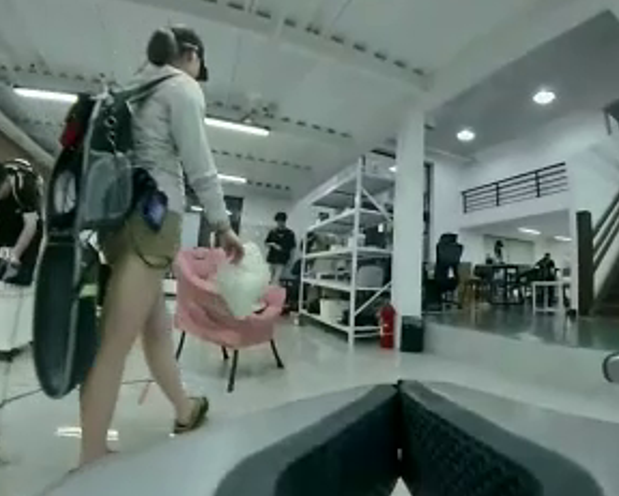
I want the depth gap: how far behind the point at [179, 211] is the point at [484, 385], in feet? -> 2.7ft
I want the depth gap: how far behind the point at [549, 33] is the point at [327, 50], in feet? -> 3.3ft
I want the depth gap: how far behind the point at [379, 22] is the point at [598, 187], in feet? -> 2.9ft
From this vantage point, how far off is the point at [486, 37], in feet? -> 7.5ft
